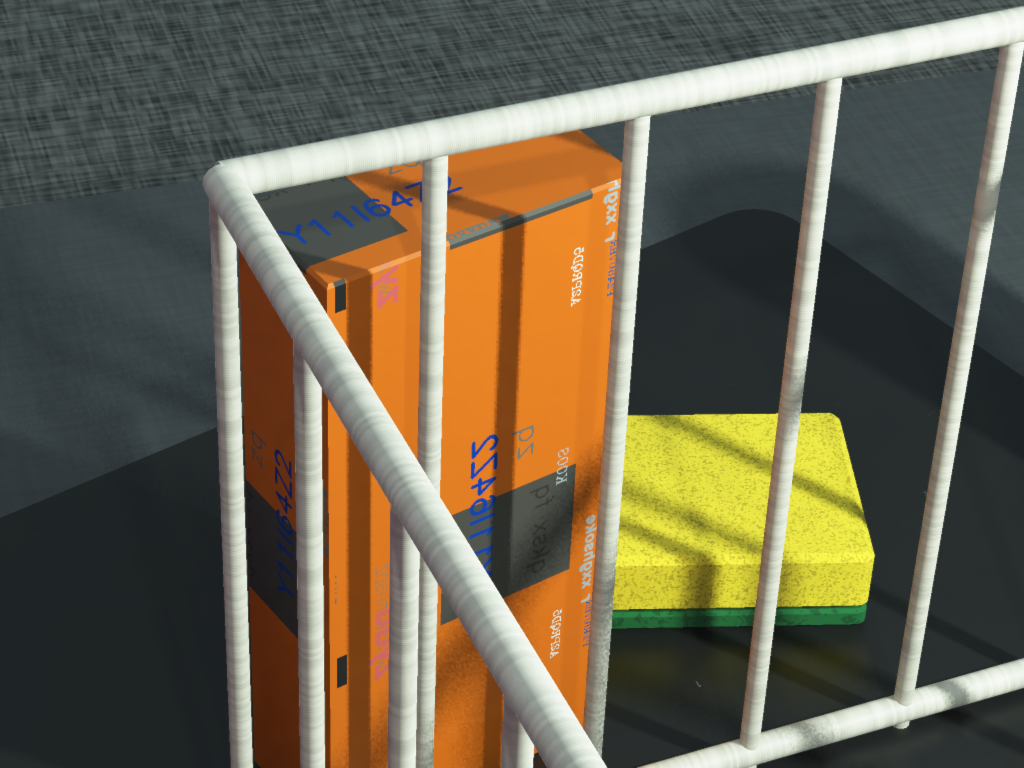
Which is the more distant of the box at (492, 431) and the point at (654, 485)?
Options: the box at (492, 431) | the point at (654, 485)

the point at (654, 485)

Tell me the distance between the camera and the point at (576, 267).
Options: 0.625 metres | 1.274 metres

0.625 metres

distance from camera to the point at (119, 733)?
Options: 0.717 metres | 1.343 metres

0.717 metres

